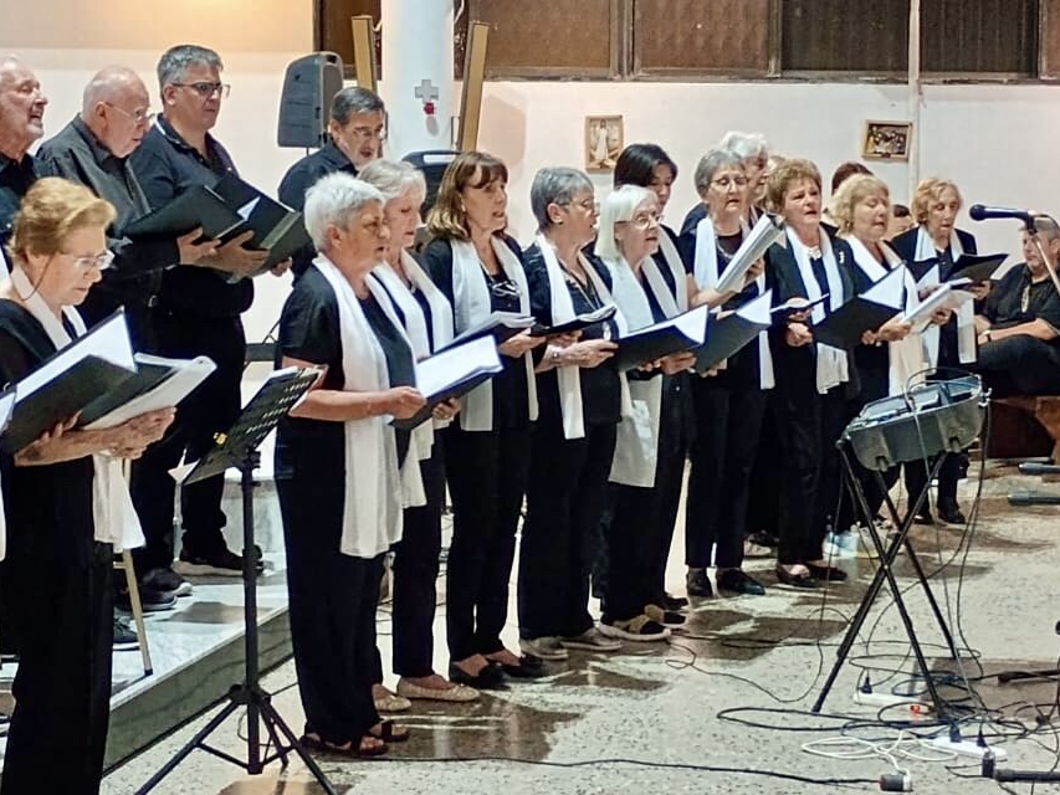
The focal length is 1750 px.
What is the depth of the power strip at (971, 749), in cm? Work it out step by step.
Opposite edges: (926, 741), (1007, 753)
Physical size ≈ 21.0 cm
Size in the image = √((1007 − 926)² + (753 − 741)²) = 82 px
Distance = focal length × physical size ÷ size in the image = 1750 × 21.0 ÷ 82 = 448.2 cm
